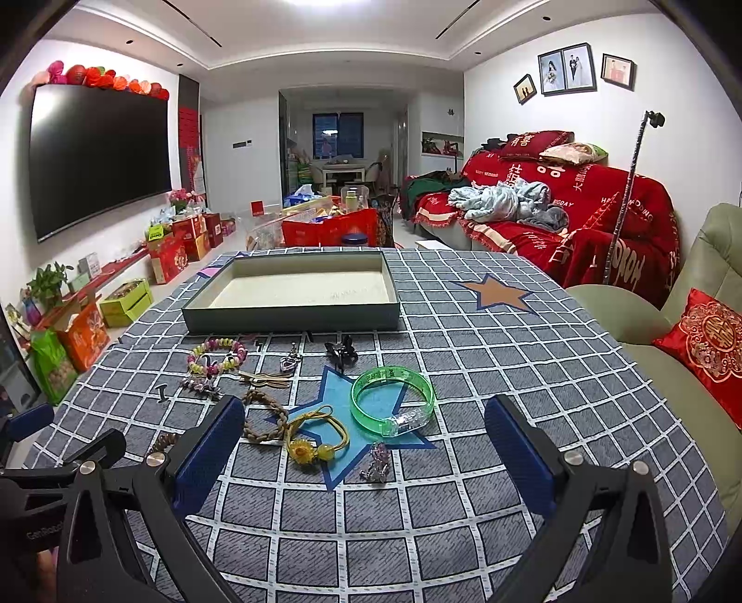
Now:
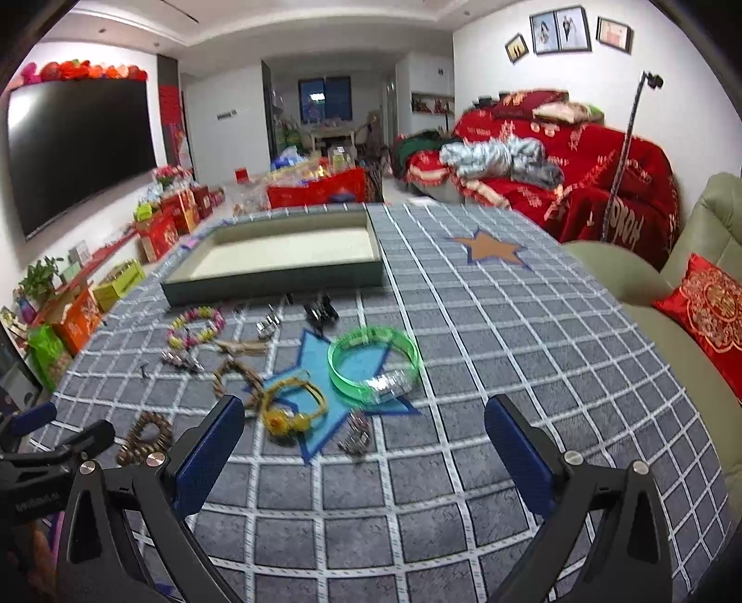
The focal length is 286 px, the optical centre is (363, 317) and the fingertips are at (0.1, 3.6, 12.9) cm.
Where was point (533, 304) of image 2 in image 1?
[537, 347]
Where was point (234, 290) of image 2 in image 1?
[255, 323]
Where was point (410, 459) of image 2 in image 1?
[426, 487]
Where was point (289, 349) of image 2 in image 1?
[310, 383]
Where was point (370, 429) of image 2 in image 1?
[390, 461]
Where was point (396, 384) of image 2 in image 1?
[413, 419]
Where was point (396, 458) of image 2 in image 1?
[413, 486]
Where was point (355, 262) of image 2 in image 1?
[372, 304]
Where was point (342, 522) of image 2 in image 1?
[364, 544]
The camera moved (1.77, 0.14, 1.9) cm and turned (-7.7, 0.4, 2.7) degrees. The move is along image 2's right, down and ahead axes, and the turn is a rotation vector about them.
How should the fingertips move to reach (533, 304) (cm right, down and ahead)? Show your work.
In image 1: (537, 347)
Lens distortion: too large to triangulate
Estimated depth ≈ 29.6 cm
Right of the camera ≈ 20.1 cm
Down from the camera ≈ -1.5 cm
From the fingertips = (right, down, depth) - fingertips = (20.1, -1.5, 29.6) - (0.1, 3.6, 12.9) = (20.0, -5.1, 16.7) cm
Between the fingers? no
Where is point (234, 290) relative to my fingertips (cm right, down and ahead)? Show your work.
In image 1: (255, 323)
Lens distortion: too large to triangulate
Estimated depth ≈ 32.0 cm
Right of the camera ≈ -15.5 cm
Down from the camera ≈ -3.2 cm
From the fingertips = (right, down, depth) - fingertips = (-15.5, -3.2, 32.0) - (0.1, 3.6, 12.9) = (-15.6, -6.8, 19.1) cm
Between the fingers? no
